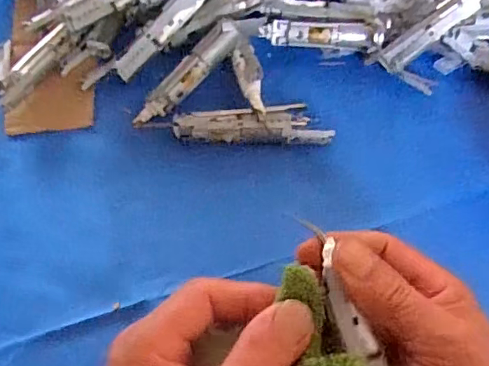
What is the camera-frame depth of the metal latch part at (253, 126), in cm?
35.8
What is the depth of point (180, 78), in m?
0.36
